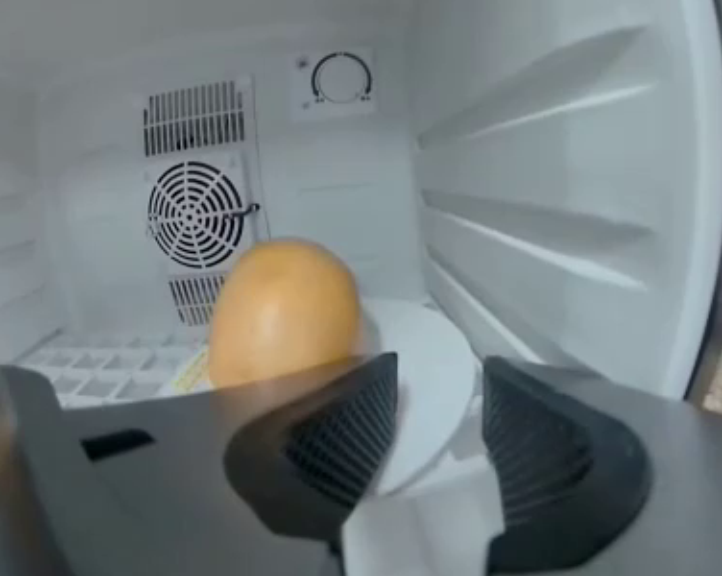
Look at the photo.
### How far would I have to move to get from the orange food located at <283, 313> to the surface at <204, 114> in a straight line?
approximately 7.1 inches

### What's the distance to the surface at <540, 396> from the camera position?
approximately 2.8 inches

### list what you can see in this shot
A rounded orange object, a white plate, a white gridded tray, a back-wall vent with a round grille, a dial, and the dark gripper jaws.

### How far does the orange food located at <283, 313> lie from the point of view of this shot?
approximately 4.7 inches

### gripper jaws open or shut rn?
open, gap between the fingers

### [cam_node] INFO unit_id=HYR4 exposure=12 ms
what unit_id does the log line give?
HYR4

### Estimate the distance from the camera to the surface at <417, 221>.
approximately 8.7 inches

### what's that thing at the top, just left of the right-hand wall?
a round control dial

